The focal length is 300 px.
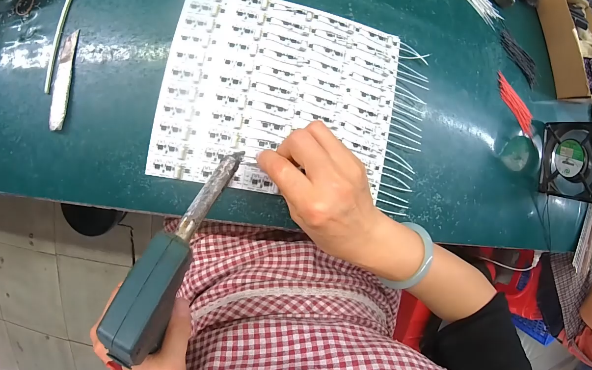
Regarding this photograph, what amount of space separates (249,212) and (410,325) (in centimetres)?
56.2

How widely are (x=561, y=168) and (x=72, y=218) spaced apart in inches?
42.91

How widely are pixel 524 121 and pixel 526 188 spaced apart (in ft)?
0.35

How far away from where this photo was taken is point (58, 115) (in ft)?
0.72

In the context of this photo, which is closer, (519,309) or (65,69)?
(65,69)

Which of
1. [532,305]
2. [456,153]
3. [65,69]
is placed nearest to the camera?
[65,69]

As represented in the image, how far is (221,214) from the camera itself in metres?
0.28

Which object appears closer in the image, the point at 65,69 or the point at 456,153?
the point at 65,69

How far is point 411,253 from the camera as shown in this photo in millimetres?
271

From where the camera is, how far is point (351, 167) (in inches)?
9.01

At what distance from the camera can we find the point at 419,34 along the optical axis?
31.5cm

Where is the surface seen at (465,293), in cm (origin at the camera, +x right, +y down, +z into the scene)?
(18.5, 11.3, 27.5)

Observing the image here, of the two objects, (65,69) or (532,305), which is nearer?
(65,69)

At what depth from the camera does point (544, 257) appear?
0.79 m

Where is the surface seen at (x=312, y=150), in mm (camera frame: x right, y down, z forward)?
(12, -25, 222)

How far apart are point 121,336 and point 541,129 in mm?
611

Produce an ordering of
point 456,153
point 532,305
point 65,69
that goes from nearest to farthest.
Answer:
point 65,69 < point 456,153 < point 532,305

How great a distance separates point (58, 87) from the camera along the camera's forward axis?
0.716 feet

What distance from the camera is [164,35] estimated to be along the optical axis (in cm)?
24.6

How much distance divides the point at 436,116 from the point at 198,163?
271 millimetres

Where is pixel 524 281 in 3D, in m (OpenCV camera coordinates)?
(1.305, 0.508, 1.290)

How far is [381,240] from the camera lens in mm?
259

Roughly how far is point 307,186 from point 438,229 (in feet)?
0.69
